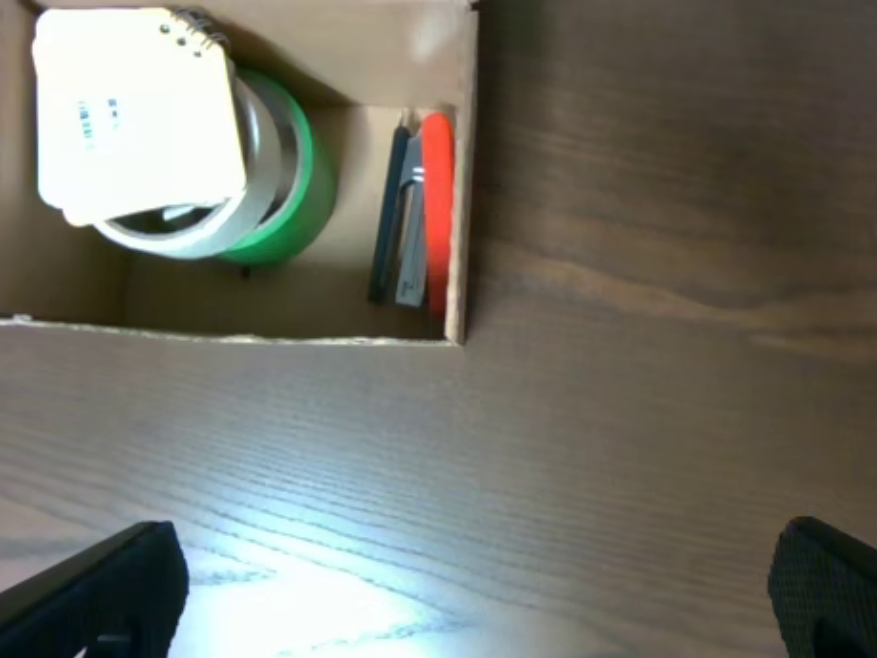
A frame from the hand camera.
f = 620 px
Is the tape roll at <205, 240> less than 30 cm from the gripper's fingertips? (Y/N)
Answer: Y.
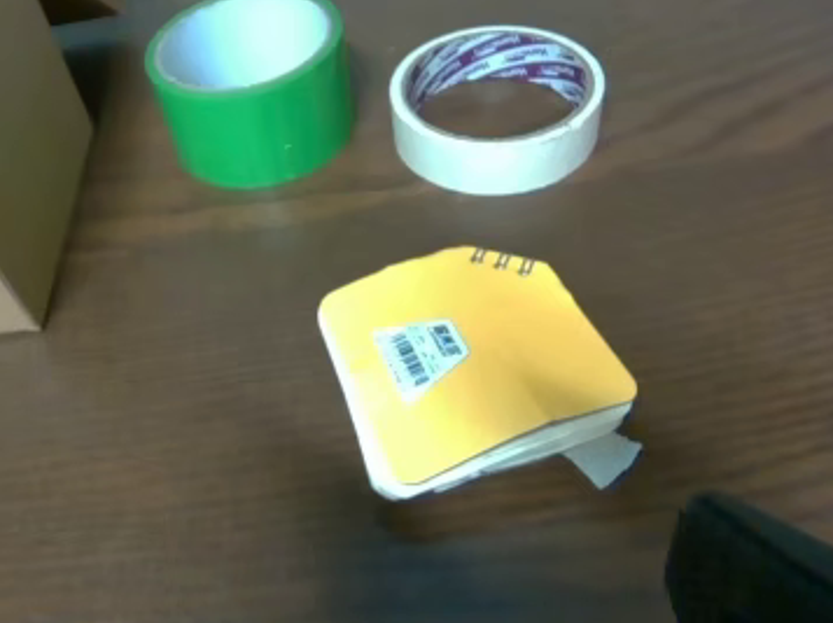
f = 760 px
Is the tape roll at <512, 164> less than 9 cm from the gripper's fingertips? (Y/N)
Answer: N.
